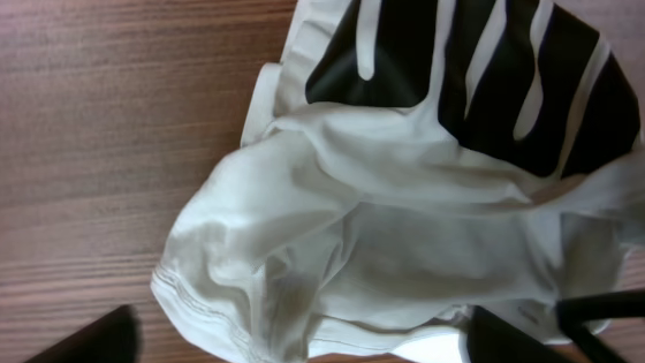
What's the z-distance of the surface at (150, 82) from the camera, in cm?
17.4 cm

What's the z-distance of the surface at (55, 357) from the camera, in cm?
6.3 cm

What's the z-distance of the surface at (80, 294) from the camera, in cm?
21.5 cm

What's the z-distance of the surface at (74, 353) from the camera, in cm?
6.6 cm

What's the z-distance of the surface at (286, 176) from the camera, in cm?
14.4 cm

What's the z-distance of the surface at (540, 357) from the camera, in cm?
6.8 cm

